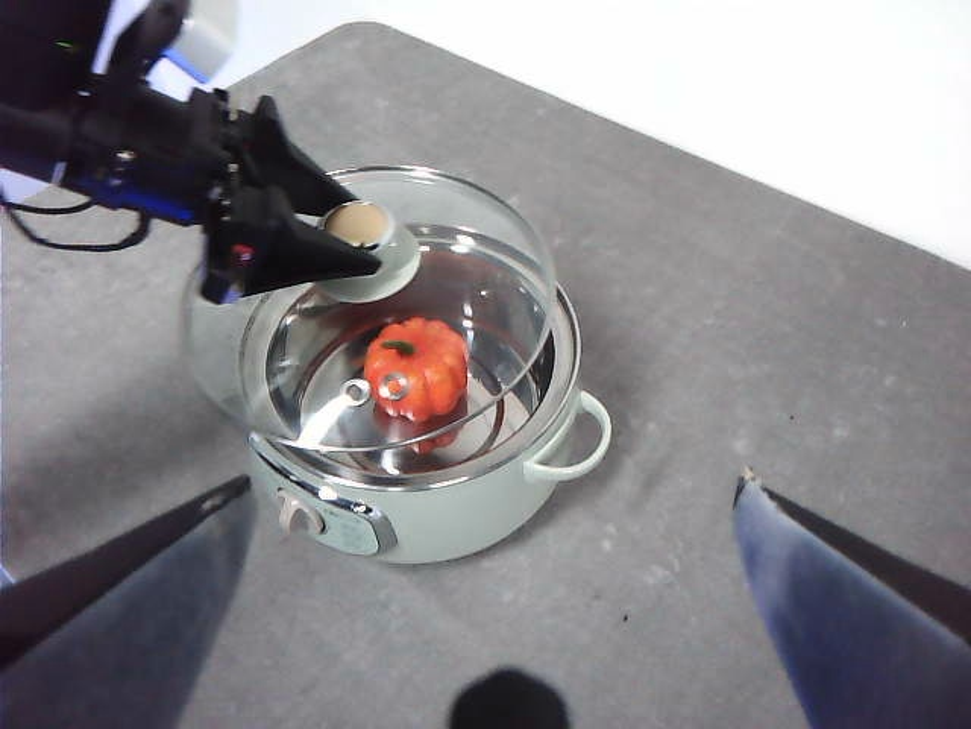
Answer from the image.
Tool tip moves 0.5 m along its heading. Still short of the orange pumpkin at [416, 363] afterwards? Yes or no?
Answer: No
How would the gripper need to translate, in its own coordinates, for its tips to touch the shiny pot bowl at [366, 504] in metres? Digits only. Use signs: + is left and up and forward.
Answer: (+0.081, -0.164, +0.248)
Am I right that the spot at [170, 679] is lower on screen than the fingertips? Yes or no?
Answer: Yes
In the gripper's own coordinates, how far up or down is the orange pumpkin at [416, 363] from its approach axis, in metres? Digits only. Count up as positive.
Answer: -0.107
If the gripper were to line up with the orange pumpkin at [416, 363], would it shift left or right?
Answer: left
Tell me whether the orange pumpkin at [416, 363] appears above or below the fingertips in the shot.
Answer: Above
